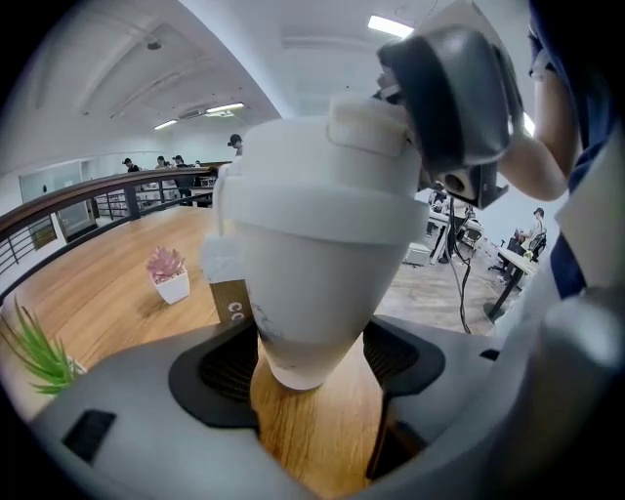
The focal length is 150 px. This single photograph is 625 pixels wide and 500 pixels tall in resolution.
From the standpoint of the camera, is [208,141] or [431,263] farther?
[208,141]

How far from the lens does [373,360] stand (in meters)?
0.07

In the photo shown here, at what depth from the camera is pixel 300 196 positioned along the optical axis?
0.03 metres

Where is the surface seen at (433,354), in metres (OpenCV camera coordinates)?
(0.041, 0.037, 0.035)

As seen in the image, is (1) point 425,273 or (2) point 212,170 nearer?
(2) point 212,170

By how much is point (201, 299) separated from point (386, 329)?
0.25 metres

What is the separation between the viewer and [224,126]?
3510 millimetres

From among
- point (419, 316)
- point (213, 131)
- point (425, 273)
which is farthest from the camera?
point (213, 131)

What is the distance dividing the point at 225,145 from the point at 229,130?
0.53m

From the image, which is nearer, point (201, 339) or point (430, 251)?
point (201, 339)

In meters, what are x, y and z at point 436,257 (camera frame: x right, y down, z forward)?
(2.115, 0.155, 2.082)

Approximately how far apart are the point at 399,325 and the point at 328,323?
0.129ft

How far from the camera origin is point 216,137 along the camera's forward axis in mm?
3645

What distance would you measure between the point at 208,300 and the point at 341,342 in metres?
0.22

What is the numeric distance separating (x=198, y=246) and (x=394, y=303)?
1.56m

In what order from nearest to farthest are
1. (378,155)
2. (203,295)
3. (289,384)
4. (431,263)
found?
1. (378,155)
2. (289,384)
3. (203,295)
4. (431,263)

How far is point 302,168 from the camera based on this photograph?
0.104ft

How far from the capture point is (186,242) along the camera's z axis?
1.097 feet

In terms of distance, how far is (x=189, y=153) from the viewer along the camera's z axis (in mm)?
3709

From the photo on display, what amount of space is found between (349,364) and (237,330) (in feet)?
0.47

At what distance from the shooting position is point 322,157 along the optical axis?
3.0 centimetres

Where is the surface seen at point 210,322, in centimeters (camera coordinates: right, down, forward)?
(-13.6, 10.0, 16.2)

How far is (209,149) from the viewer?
380.4 centimetres
